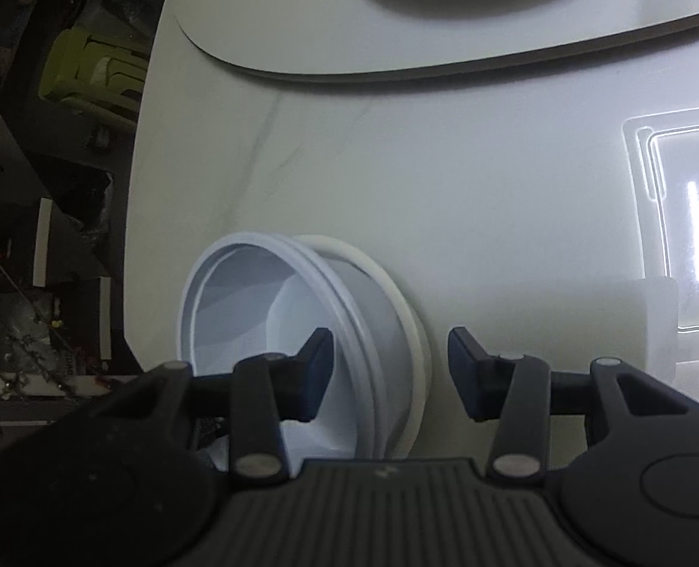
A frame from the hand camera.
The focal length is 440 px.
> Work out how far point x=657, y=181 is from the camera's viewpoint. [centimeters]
14.6 cm.
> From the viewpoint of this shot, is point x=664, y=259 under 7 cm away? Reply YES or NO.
NO.
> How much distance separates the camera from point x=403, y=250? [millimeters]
217 mm.
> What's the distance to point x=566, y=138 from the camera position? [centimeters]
17.0 cm.
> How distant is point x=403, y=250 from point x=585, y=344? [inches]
3.9 in.
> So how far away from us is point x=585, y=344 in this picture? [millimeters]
164 mm.
